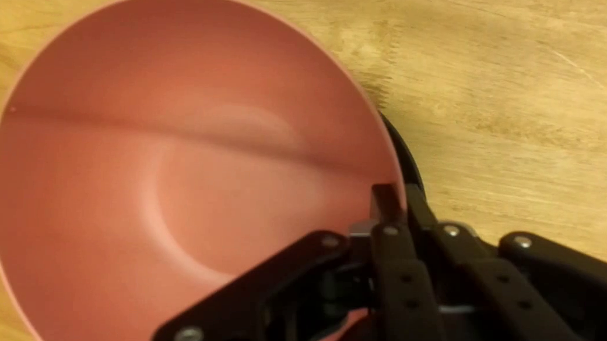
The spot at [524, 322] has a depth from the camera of 81 mm.
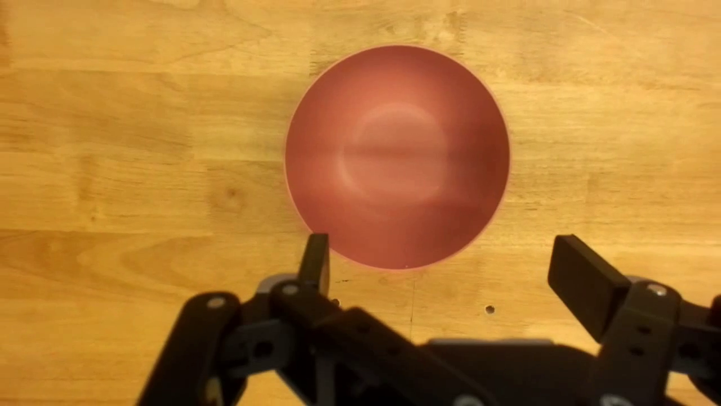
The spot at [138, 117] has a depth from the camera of 384 mm.
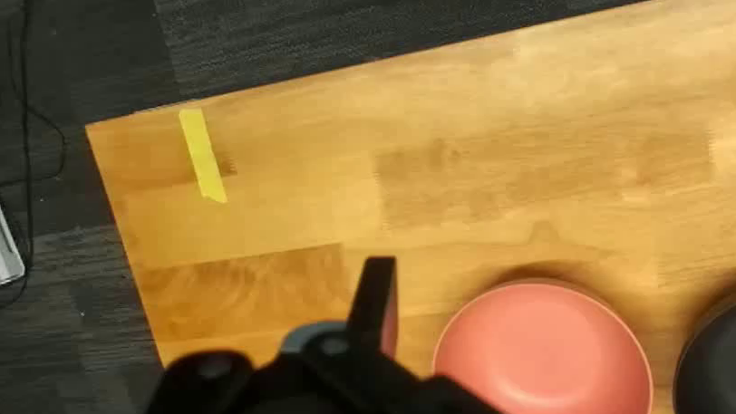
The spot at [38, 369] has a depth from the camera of 1862 mm.
